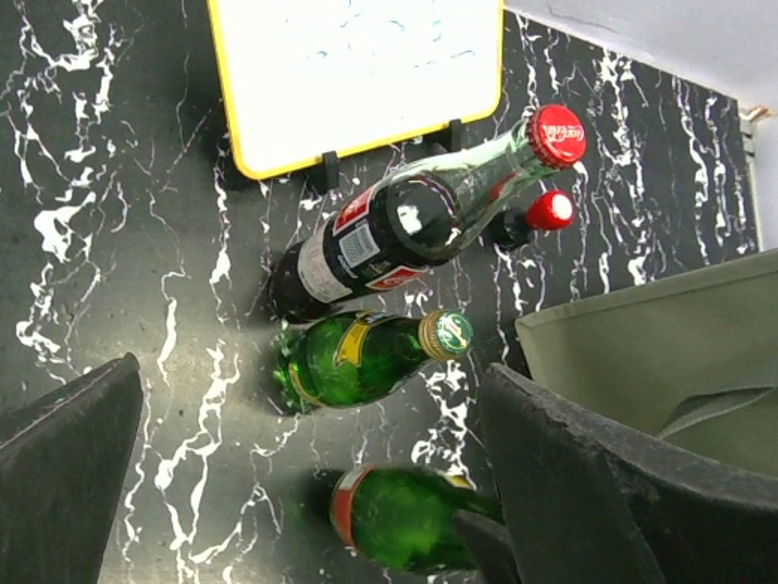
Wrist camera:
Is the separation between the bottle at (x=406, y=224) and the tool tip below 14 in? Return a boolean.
True
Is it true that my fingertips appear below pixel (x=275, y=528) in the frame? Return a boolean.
False
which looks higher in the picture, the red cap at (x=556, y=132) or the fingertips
The red cap at (x=556, y=132)
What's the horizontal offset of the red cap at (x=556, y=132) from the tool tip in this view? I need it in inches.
right by 3.9
